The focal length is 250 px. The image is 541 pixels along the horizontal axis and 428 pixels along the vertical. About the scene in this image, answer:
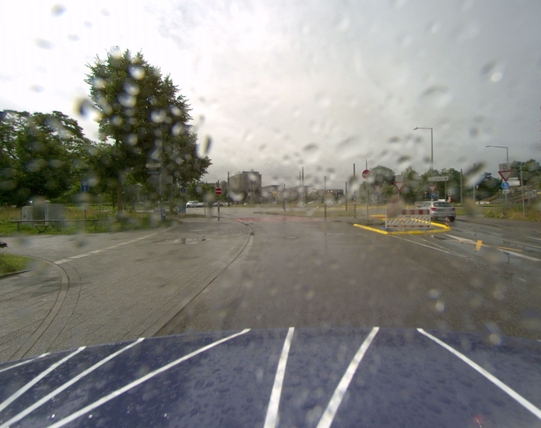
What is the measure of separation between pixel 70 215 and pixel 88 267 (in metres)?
18.8

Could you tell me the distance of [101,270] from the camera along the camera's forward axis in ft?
21.7

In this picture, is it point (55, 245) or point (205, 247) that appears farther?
point (55, 245)

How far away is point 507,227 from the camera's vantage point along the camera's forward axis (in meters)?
12.8

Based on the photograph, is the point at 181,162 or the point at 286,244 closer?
the point at 286,244

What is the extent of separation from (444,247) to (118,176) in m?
31.3

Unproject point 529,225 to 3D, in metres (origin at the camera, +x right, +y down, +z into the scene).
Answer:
(14.55, 0.63, 12.82)

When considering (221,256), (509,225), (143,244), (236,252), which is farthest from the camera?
(509,225)

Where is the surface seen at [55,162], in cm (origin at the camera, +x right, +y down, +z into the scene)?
(-2253, -554, 2846)

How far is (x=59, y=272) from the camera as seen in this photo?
650 centimetres

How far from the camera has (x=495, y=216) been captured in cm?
1744

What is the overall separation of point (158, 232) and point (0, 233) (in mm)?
9302

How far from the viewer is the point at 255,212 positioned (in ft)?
106

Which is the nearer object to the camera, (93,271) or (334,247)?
(93,271)

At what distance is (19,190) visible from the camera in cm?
2730

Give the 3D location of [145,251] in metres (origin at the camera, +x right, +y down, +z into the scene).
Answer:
(-4.05, 1.23, 8.72)

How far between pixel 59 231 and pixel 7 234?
2422 mm

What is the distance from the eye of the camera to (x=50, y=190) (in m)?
28.7

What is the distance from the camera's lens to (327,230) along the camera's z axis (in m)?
13.4

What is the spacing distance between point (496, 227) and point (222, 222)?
17840mm

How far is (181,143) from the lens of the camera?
89.9 ft

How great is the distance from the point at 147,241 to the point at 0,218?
15.5 metres

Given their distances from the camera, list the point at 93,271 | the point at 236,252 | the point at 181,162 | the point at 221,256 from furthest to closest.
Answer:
the point at 181,162 → the point at 236,252 → the point at 221,256 → the point at 93,271
